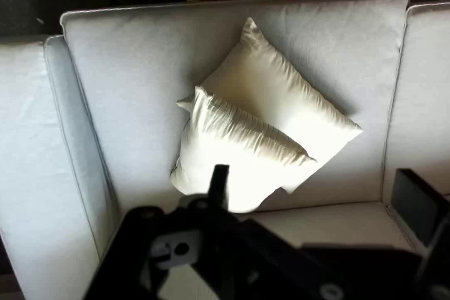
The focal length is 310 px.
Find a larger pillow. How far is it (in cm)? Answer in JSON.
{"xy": [278, 90], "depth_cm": 70.8}
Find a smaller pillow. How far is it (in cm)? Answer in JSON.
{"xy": [229, 153], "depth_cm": 60.2}
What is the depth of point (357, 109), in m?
0.892
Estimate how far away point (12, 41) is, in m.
0.717
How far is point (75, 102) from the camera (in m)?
0.762
